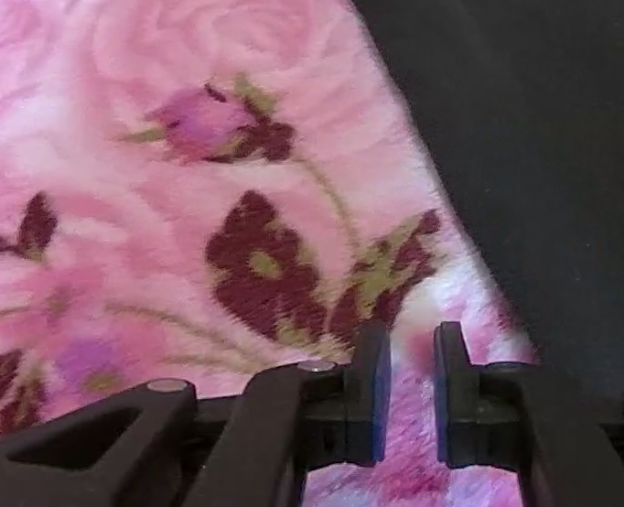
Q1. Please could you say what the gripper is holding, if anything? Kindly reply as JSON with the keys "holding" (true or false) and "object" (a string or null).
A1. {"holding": false, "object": null}

Q2. How far off is pixel (8, 189) from the spot @ (83, 99)? Measure in cm. No need to be exact.
A2. It's about 4 cm.

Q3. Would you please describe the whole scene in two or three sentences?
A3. A pink fabric with a floral pattern of roses, buds and dark maroon shapes covers most of the view. A plain dark surface fills the right side, and a black two-fingered gripper reaches in from the bottom edge.

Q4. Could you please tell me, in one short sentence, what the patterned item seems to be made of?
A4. It seems to be made of a soft, fuzzy fabric, like plush or fleece.

